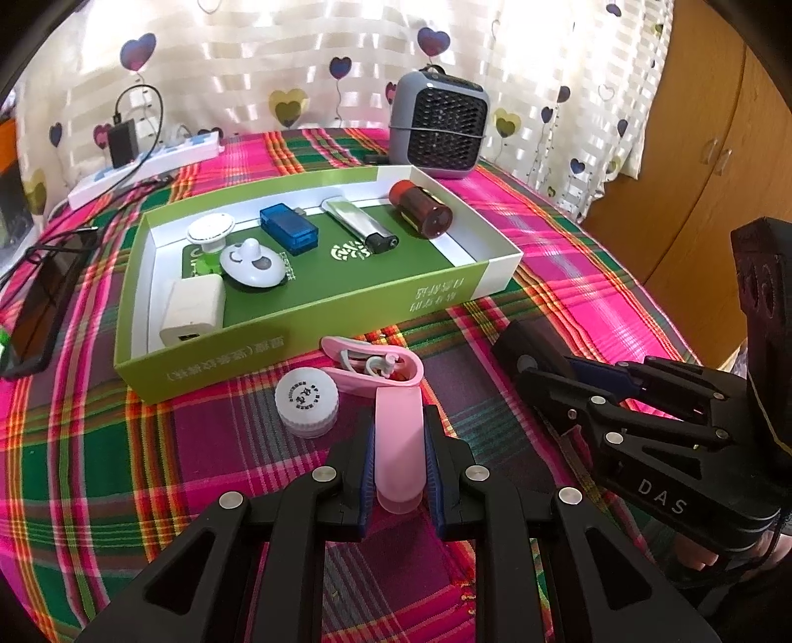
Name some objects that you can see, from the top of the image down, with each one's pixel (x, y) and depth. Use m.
- gray portable heater: [438, 121]; 0.273 m
- white power strip: [198, 148]; 0.288 m
- brown bottle: [430, 217]; 0.216 m
- blue plastic box: [293, 230]; 0.190 m
- white round bottle cap: [210, 231]; 0.151 m
- silver tube: [376, 238]; 0.207 m
- white mushroom-shaped object: [249, 262]; 0.155 m
- green cardboard box: [337, 287]; 0.183 m
- white plastic charger: [195, 308]; 0.129 m
- white round bottle cap: [307, 399]; 0.117 m

